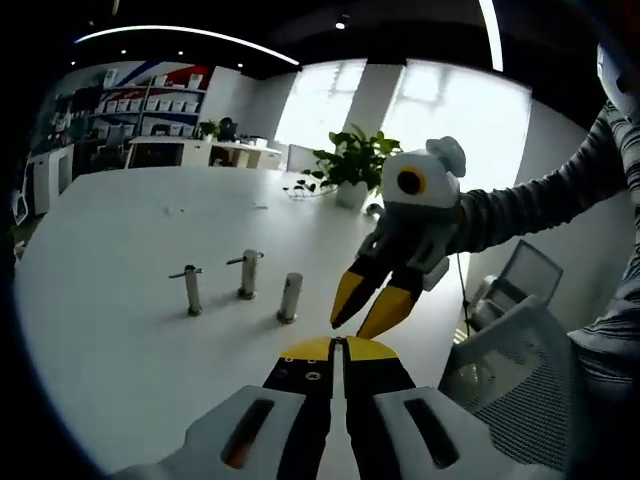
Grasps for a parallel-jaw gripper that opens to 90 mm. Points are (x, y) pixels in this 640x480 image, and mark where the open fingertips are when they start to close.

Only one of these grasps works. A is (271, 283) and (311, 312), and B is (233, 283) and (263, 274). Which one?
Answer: A

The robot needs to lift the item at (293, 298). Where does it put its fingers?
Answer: [[278, 286], [303, 308]]

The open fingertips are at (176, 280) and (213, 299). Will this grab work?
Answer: Yes

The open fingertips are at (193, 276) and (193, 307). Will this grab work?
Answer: Yes

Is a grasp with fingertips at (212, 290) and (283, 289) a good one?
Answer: No

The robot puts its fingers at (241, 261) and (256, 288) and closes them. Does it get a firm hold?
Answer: Yes

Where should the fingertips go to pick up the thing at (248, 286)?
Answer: [[239, 266], [260, 280]]

